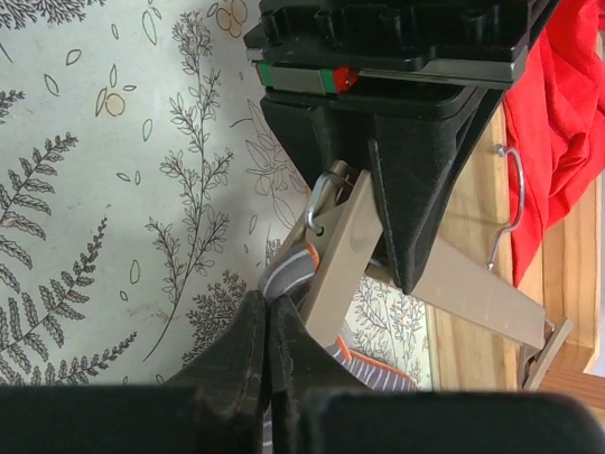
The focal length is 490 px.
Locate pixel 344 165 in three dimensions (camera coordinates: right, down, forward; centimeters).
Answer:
(1.3, -2.0, 15.8)

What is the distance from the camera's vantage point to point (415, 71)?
123mm

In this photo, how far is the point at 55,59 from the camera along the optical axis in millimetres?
149

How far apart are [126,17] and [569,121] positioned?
291 mm

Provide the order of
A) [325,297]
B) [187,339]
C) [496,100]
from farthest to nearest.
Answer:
1. [187,339]
2. [496,100]
3. [325,297]

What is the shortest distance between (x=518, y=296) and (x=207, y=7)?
0.216 m

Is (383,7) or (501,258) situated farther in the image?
(501,258)

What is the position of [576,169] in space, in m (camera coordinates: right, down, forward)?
(0.209, -0.043, 0.386)

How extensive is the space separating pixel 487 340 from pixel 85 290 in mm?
246

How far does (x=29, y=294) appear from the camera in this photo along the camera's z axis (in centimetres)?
14.5

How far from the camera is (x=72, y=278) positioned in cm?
15.5

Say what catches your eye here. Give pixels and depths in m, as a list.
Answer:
- clip (343, 250): 0.150 m

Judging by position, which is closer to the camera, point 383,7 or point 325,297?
point 383,7

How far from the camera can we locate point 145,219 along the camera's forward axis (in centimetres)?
17.5

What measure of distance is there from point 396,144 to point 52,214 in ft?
0.353

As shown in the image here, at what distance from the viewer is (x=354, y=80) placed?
0.135 meters

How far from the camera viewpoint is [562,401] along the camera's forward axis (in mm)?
34

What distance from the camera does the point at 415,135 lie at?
0.423 feet
